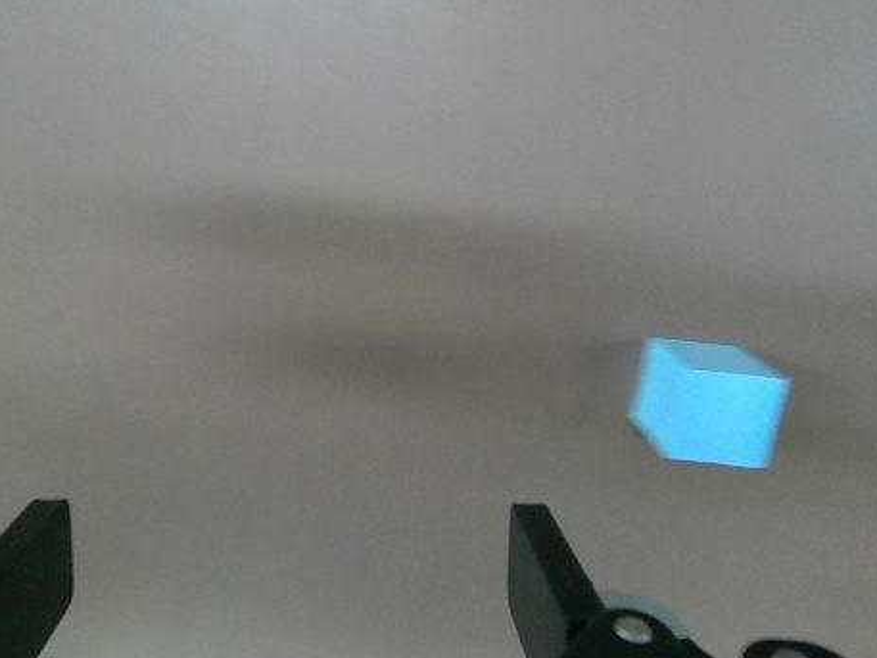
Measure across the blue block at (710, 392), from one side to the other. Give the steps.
Real size ≈ 8.1 cm
Edges: (696, 463), (720, 344)
Size in the image = √((720 - 696)² + (463 - 344)²) = 121 px
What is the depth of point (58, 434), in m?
0.511
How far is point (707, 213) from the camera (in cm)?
48.2
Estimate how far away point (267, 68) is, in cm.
46.0
